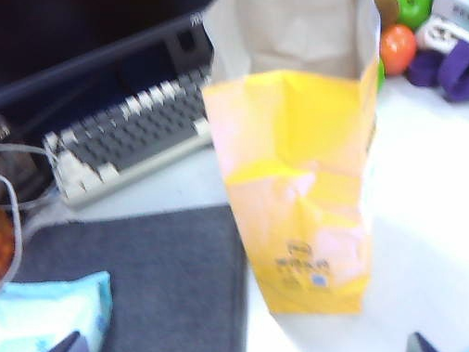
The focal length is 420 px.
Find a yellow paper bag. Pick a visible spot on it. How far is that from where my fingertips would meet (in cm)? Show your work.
Where the fingertips would meet: pixel (244, 338), depth ~ 9.5 cm
Yellow paper bag: pixel (289, 98), depth ~ 24.7 cm
Forward = object depth - fingertip depth = 24.7 - 9.5 = 15.2 cm
Right of the fingertips ~ 1.1 cm
Down from the fingertips ~ -7.9 cm
Total distance = sqrt(forward**2 + right**2 + down**2) = sqrt(15.2**2 + 1.1**2 + (-7.9)**2) = 17.2 cm
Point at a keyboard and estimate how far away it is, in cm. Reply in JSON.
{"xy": [107, 149], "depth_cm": 60.2}
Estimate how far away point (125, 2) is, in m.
0.50
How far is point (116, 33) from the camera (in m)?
0.51
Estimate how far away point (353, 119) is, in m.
0.24
